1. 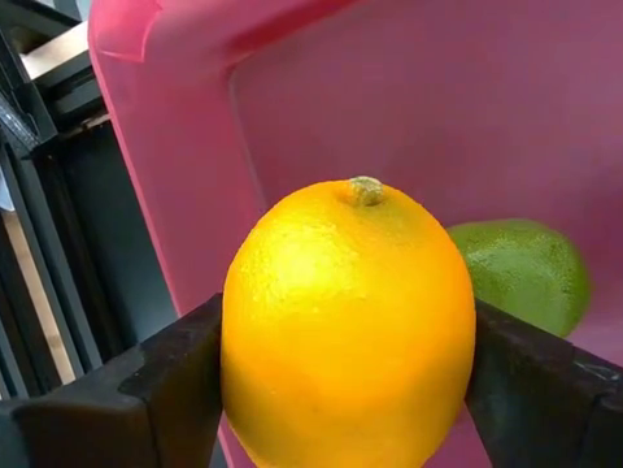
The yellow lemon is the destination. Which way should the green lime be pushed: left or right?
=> left
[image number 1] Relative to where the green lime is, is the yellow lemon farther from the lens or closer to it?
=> closer
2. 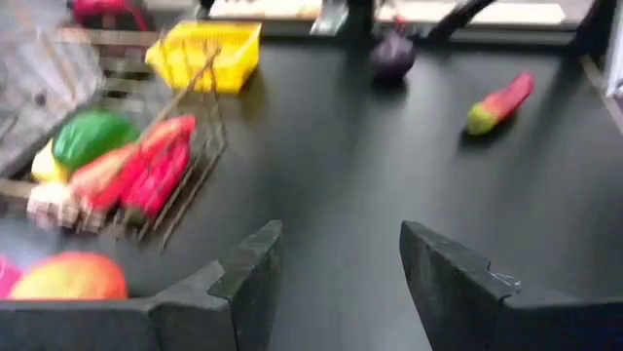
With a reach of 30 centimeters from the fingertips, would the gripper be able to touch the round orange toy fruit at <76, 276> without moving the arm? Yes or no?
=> Yes.
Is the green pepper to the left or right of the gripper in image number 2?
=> left
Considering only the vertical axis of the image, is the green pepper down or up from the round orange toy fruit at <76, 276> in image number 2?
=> up
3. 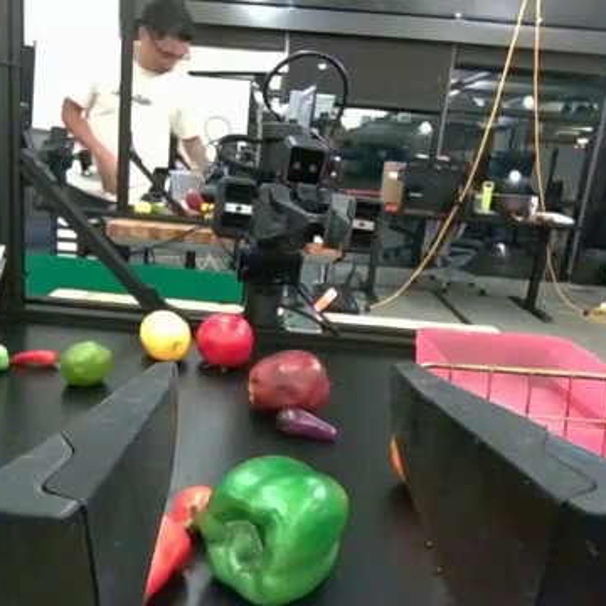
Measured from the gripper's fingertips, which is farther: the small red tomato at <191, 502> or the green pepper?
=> small red tomato
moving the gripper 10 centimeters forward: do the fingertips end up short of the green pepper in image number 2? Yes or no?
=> Yes.
